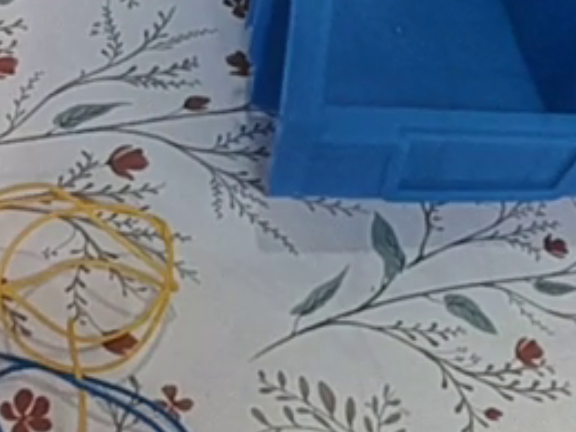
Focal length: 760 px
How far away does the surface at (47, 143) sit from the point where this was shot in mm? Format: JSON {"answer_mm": 281}
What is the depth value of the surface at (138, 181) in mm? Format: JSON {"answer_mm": 280}
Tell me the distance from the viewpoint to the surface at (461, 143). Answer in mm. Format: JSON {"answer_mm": 244}
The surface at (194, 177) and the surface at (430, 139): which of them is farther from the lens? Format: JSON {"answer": "surface at (194, 177)"}
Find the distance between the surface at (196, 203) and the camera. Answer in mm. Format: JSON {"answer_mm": 279}
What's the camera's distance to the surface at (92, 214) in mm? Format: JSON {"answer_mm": 267}
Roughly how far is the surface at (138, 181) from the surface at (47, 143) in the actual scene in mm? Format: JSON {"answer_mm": 39}
